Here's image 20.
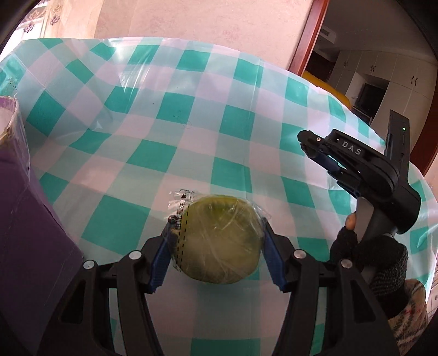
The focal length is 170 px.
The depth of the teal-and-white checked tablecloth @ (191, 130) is 11 inches.
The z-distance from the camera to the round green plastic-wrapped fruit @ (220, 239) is 4 inches.
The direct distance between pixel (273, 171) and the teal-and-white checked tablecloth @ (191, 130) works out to 6 inches.
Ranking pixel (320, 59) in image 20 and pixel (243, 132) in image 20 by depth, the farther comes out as pixel (320, 59) in image 20.
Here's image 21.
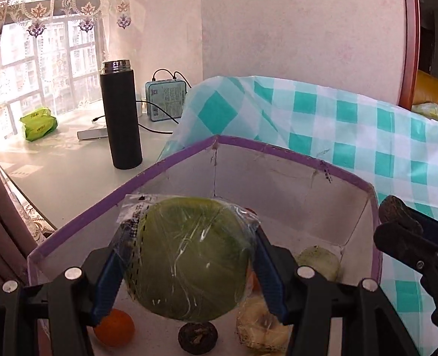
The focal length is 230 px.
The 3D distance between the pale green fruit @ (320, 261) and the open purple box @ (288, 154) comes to 6 inches.
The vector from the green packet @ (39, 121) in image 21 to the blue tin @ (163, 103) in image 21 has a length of 17 inches.
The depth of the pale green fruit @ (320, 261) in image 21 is 10 inches.
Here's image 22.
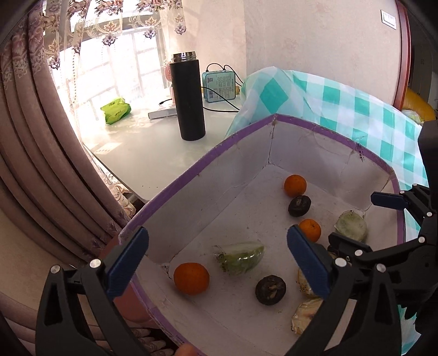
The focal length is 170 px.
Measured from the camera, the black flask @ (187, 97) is 13 inches away.
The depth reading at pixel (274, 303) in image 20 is 5 inches.
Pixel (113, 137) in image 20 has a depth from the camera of 9 inches.
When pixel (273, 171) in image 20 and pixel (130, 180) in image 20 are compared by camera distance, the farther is pixel (273, 171) in image 20.
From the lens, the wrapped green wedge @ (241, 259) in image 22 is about 7 inches away.
